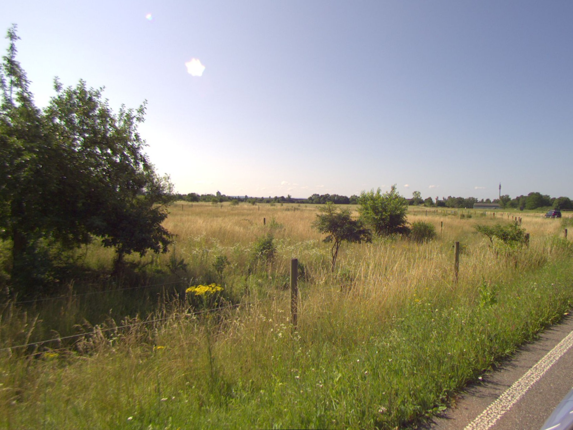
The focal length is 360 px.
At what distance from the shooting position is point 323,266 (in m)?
13.2

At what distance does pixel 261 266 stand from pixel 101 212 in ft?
17.3

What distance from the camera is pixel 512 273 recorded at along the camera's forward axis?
9960mm

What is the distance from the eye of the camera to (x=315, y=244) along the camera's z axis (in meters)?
16.1

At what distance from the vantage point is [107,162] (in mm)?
11570

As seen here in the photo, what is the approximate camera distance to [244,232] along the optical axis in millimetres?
18723

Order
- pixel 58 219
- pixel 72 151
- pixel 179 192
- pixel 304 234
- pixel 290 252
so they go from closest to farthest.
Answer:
pixel 58 219
pixel 72 151
pixel 179 192
pixel 290 252
pixel 304 234

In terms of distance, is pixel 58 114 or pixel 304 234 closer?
pixel 58 114

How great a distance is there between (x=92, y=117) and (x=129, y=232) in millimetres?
3169

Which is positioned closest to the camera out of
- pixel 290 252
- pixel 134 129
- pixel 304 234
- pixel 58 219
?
pixel 58 219

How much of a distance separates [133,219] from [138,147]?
258cm

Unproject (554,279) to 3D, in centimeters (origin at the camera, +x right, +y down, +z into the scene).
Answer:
(589, 137, 761)

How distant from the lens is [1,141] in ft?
26.7

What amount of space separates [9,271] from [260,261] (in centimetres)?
682

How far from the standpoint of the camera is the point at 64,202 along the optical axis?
9000 mm

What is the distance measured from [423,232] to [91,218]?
20.2 m

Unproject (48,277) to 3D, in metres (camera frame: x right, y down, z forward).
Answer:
(-5.37, 1.36, 8.29)

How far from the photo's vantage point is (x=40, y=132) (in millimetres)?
9078

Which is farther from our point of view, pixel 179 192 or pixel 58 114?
pixel 179 192

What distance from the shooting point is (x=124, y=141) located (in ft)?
36.3

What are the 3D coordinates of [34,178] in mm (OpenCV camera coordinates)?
(-5457, -767, 7939)

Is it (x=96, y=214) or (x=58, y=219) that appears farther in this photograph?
(x=96, y=214)

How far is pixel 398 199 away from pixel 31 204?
2046cm
